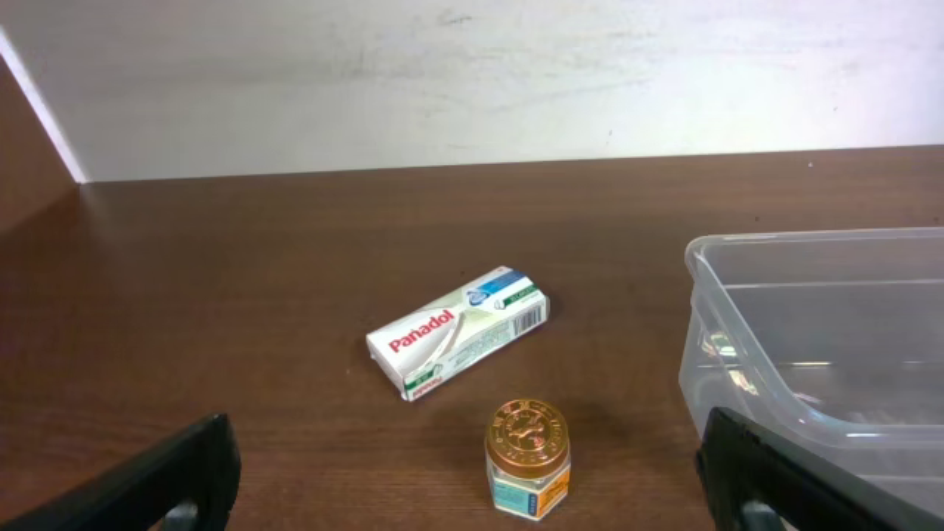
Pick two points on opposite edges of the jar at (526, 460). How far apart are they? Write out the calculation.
Physical span: about 3.8 cm
Edges: (487, 460), (570, 460)
Apparent span = 570 - 487 = 83 px
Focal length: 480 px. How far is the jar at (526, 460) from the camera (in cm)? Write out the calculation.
Depth = focal length * physical span / apparent span = 480 * 3.8 / 83 = 22.0 cm
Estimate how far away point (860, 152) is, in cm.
58.9
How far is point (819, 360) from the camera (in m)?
0.311
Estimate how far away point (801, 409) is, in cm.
17.3
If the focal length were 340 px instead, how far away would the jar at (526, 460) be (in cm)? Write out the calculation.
Depth = focal length * physical span / apparent span = 340 * 3.8 / 83 = 15.6 cm
